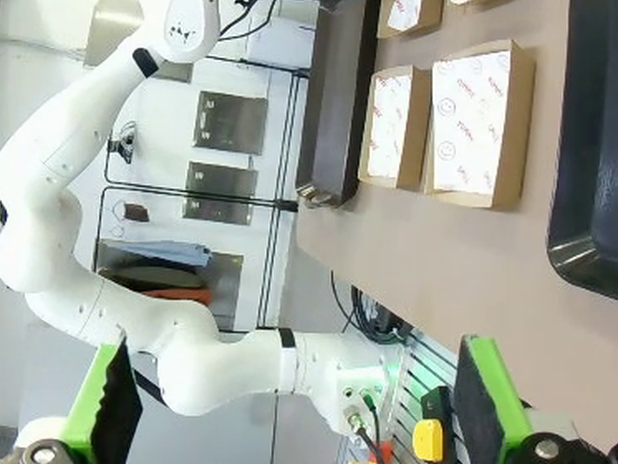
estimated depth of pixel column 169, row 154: 415.5 centimeters
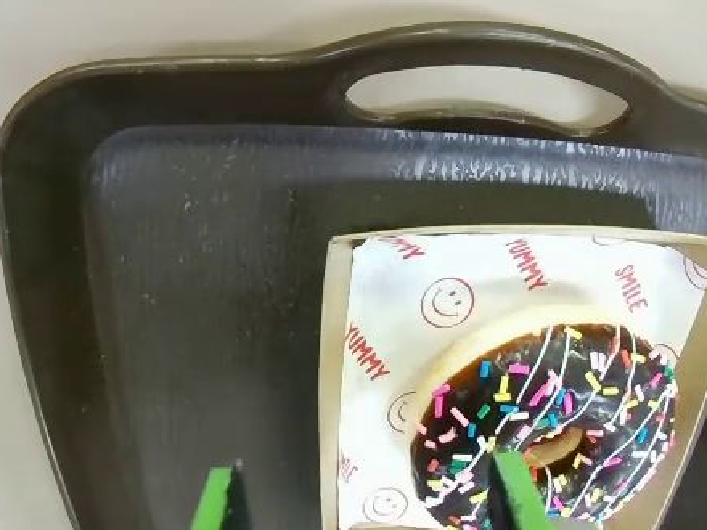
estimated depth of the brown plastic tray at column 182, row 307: 18.9 centimeters
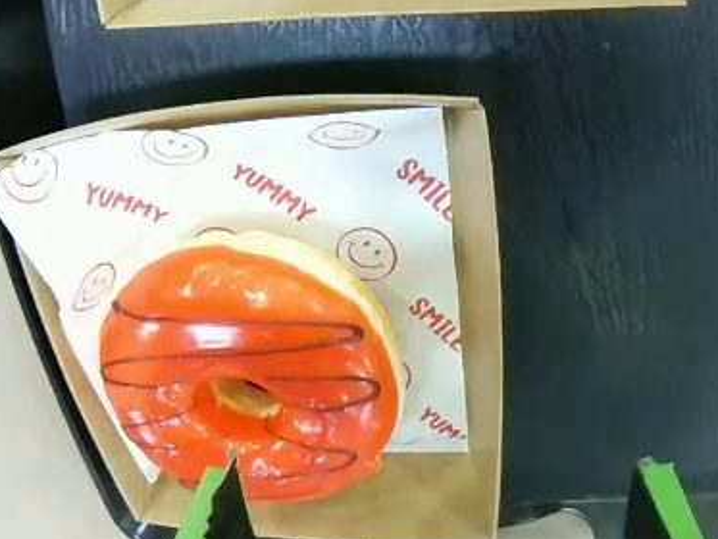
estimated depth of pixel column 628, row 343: 21.0 centimeters
